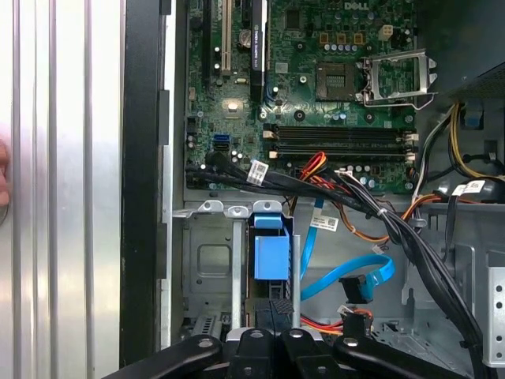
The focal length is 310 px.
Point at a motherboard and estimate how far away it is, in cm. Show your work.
Location: (279, 79)
Edge pixels: (188, 91), (402, 96)
Size in the image = sqrt((402 - 188)**2 + (96 - 91)**2) = 214 px
Real size ~ 22.0 cm
Distance = focal length * real size / size in the image = 310 * 22.0 / 214 = 31.9 cm
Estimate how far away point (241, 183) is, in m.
0.270
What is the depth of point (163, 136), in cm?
17.8
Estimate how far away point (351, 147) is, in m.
0.324
